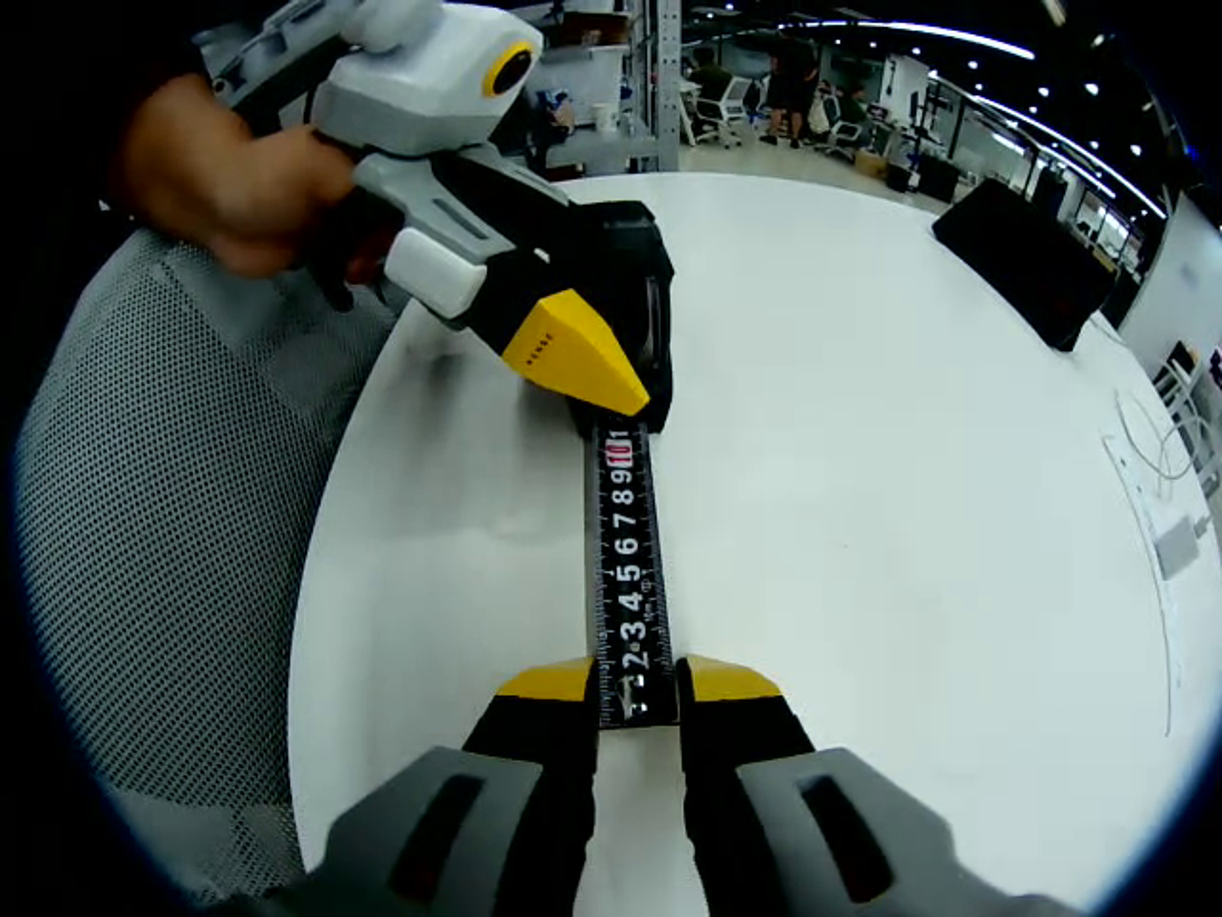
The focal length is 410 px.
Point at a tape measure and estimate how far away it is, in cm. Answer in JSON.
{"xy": [634, 658], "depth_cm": 11.2}
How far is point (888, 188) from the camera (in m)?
2.717
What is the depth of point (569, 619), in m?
0.134
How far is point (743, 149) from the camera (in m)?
3.007
